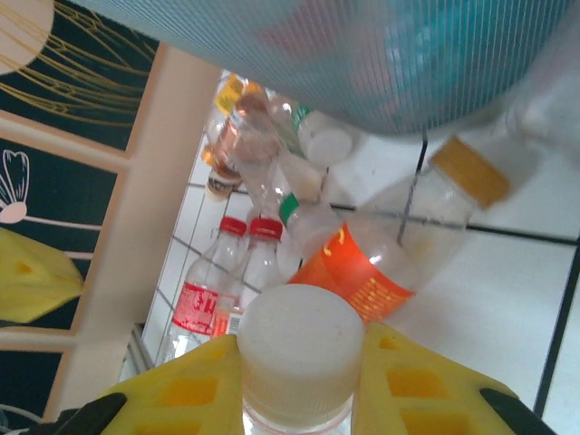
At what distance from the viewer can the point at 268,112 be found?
343 mm

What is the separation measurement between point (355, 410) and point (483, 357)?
5.23 inches

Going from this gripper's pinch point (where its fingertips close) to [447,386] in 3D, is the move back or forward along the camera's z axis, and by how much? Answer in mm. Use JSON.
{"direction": "back", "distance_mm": 27}

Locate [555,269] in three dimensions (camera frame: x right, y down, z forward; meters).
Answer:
(0.124, 0.023, 0.165)

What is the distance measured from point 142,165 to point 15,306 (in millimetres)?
590

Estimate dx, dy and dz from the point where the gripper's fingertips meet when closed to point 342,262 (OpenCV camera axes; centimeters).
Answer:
(2.7, -1.2, 10.6)

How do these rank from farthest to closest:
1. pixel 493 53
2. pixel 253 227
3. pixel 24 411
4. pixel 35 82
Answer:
pixel 24 411 > pixel 35 82 > pixel 253 227 > pixel 493 53

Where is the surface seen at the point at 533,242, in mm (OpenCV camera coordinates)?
(121, 10, 176)

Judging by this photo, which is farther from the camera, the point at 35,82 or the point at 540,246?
the point at 35,82

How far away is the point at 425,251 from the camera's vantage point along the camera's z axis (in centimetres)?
19.3

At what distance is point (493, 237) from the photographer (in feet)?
0.631

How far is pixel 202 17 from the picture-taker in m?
0.142

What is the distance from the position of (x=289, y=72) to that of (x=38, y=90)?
60.6cm

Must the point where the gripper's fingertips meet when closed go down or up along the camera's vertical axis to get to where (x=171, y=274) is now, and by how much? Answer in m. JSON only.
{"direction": "down", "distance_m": 0.057}

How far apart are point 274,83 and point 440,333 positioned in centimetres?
17.1

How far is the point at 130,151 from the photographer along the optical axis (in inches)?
26.69

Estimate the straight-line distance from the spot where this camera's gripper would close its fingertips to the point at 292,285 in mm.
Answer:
17

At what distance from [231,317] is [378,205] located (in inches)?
6.15

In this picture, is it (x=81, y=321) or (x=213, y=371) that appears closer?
(x=213, y=371)

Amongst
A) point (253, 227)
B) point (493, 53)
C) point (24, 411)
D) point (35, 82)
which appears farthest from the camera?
point (24, 411)

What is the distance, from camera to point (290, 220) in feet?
0.907

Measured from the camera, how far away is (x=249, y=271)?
394 millimetres

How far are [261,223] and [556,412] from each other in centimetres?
23.3

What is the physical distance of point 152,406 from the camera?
0.061 m

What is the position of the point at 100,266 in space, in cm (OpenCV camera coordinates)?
(-36.0, 8.7, 67.6)

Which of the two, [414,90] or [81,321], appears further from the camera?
[81,321]

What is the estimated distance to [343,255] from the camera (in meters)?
0.199
